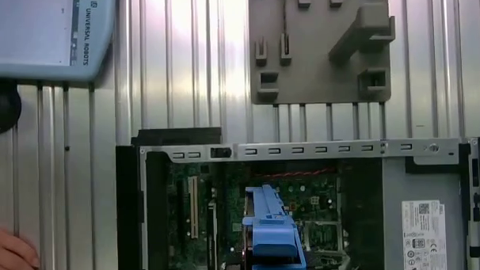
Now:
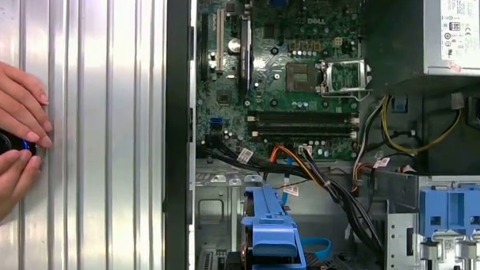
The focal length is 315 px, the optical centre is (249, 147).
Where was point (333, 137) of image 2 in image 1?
out of view
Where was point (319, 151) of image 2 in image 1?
out of view
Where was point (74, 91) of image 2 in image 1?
[63, 251]
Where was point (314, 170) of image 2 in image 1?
out of view
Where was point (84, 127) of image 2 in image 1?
out of view
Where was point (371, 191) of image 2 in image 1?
out of view
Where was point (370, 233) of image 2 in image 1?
out of view
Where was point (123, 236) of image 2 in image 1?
out of view
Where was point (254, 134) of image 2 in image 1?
out of view
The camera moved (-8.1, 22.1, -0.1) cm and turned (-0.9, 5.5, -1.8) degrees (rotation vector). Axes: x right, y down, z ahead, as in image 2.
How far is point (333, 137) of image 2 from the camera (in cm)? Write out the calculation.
Same point in image 1: out of view, so can't triangulate
Estimated depth: about 45.4 cm
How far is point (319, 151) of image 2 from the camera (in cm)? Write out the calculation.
Same point in image 1: out of view, so can't triangulate
Estimated depth: about 44.8 cm
